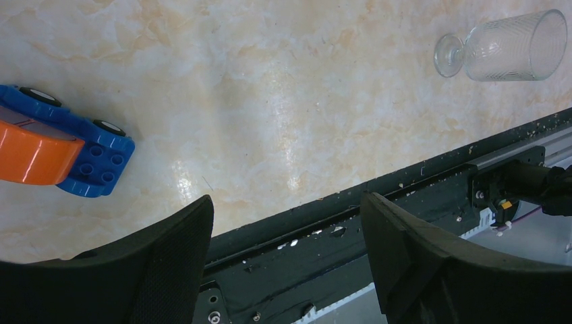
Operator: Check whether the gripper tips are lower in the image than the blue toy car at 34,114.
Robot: yes
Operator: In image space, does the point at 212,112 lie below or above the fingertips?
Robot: above
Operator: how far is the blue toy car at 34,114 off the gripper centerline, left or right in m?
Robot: 0.179 left
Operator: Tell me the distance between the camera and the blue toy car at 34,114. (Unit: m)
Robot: 0.201
